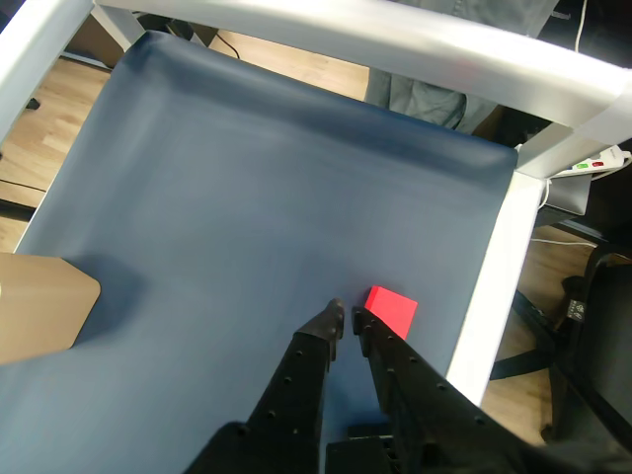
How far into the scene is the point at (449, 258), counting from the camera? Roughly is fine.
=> 18 centimetres
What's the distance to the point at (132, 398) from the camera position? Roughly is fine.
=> 18 centimetres
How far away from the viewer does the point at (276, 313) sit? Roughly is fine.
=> 18 centimetres
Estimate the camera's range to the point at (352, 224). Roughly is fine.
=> 19 centimetres
